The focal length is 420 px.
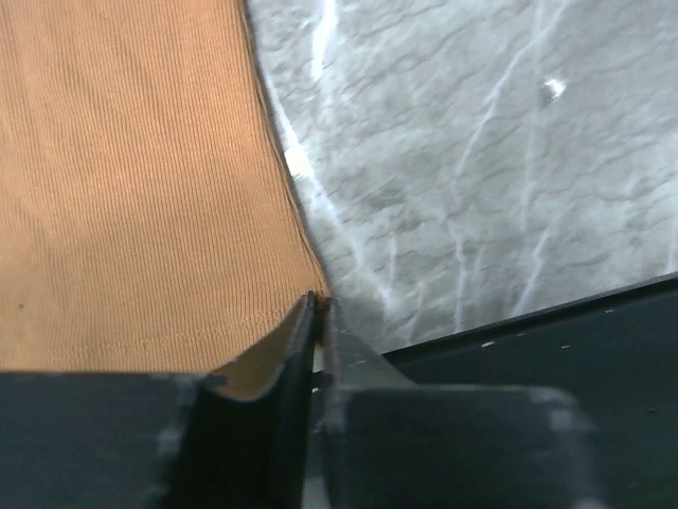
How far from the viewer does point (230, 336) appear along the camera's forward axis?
155 millimetres

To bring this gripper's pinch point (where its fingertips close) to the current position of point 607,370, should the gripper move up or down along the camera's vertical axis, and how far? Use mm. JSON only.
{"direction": "down", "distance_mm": 22}

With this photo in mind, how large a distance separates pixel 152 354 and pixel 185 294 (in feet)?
0.088

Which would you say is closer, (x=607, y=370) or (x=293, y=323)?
(x=293, y=323)

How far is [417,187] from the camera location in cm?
14.8

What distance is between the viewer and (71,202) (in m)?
0.153

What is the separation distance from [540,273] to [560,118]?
0.054 meters

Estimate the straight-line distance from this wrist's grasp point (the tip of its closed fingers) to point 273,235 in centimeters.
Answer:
3.1

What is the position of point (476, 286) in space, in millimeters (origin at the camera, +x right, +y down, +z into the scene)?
(50, 11, 148)

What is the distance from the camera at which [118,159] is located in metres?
0.152

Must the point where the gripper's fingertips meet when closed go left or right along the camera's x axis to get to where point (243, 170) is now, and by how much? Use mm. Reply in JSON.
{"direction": "left", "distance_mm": 28}

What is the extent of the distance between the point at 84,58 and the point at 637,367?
22.6cm

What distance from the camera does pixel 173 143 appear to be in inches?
5.92

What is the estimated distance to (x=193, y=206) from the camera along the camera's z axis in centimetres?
15.2

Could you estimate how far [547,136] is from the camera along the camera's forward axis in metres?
0.142

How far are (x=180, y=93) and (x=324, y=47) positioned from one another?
0.180 ft

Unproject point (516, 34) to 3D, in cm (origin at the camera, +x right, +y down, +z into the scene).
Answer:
(6.2, -7.7, 14.1)

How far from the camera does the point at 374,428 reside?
1.22 inches

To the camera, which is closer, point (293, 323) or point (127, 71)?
point (293, 323)

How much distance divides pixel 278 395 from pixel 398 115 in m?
0.113

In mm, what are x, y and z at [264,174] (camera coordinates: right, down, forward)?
(-27, -30, 151)

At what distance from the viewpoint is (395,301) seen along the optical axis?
15.1cm

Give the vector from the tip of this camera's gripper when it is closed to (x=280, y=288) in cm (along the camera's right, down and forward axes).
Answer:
(-1.5, -0.6, 0.5)

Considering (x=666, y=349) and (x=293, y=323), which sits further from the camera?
(x=666, y=349)

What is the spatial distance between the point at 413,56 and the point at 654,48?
0.260 ft
